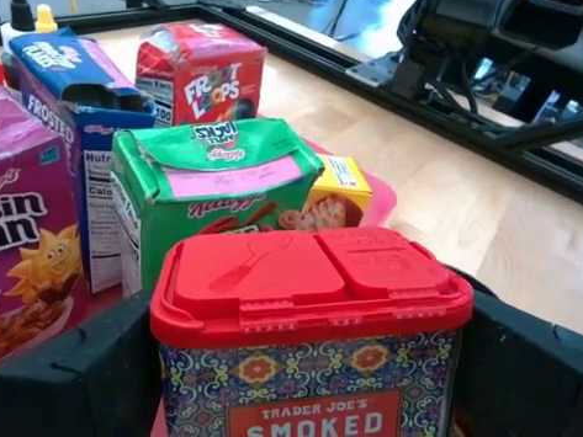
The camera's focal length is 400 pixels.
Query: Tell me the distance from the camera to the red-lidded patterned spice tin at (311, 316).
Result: Somewhere near 72mm.
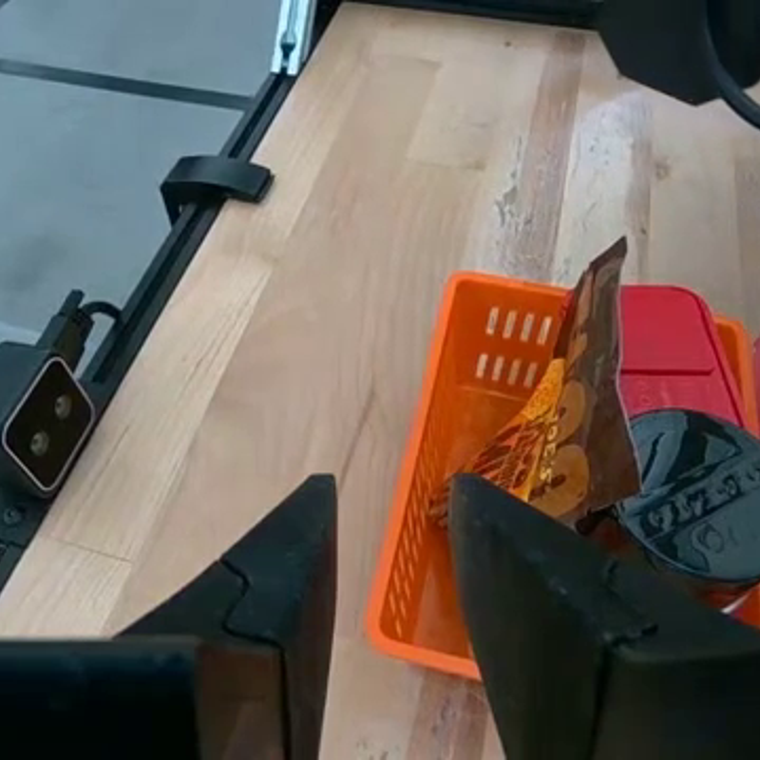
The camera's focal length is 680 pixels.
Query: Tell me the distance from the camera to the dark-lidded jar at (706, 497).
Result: Somewhere near 154mm.
